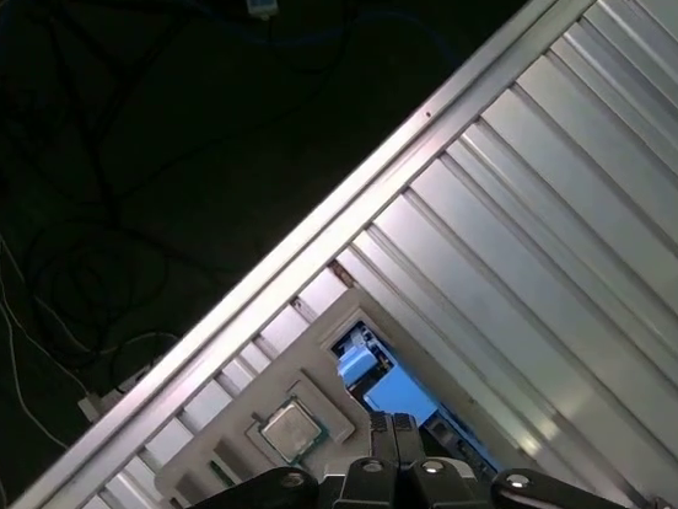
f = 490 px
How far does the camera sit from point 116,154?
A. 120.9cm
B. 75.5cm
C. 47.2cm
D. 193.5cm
A. 120.9cm
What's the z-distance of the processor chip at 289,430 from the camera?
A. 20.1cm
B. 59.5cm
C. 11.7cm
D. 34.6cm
D. 34.6cm
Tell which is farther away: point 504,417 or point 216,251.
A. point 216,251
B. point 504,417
A. point 216,251
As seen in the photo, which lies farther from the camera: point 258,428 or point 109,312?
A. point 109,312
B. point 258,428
A. point 109,312
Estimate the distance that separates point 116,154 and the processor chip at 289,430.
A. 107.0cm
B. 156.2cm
A. 107.0cm
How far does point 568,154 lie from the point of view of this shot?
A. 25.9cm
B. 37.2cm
B. 37.2cm
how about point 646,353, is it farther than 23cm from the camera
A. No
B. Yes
B. Yes
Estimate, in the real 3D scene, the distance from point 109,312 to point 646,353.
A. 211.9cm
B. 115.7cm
B. 115.7cm
